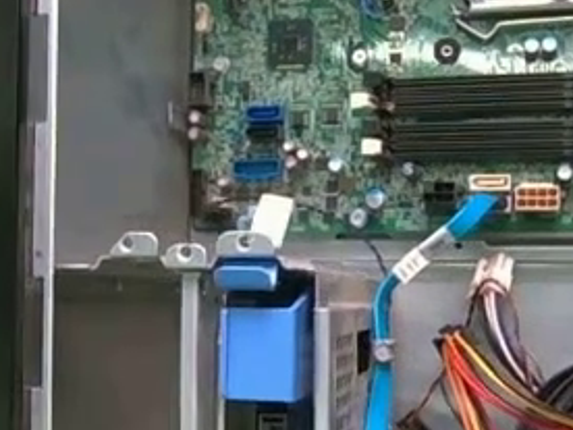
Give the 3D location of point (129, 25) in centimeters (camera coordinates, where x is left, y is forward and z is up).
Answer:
(6.4, 35.2, 7.7)

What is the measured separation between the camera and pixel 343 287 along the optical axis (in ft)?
0.903

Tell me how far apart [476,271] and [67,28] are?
0.634 feet

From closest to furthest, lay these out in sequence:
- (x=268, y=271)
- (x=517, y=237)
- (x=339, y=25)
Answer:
(x=268, y=271) → (x=517, y=237) → (x=339, y=25)

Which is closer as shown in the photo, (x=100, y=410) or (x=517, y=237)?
(x=100, y=410)

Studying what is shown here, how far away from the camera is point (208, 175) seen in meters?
0.395

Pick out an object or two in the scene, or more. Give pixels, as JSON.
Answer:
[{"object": "blue data cable", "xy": [378, 406]}]

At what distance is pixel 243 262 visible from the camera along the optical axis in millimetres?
238

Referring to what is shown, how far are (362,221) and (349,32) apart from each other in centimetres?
8.7

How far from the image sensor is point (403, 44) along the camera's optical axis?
0.376 meters

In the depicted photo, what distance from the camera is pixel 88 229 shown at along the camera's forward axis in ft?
1.032

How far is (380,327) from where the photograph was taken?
1.018 feet

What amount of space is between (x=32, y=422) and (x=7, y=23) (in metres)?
0.115

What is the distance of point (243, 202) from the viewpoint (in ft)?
1.273

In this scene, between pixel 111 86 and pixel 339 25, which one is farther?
pixel 339 25

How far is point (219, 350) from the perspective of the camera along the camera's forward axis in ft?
0.793

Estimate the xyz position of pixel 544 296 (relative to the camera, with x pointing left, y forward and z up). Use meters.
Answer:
(-0.115, 0.356, -0.036)

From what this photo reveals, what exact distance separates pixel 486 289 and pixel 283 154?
112 mm
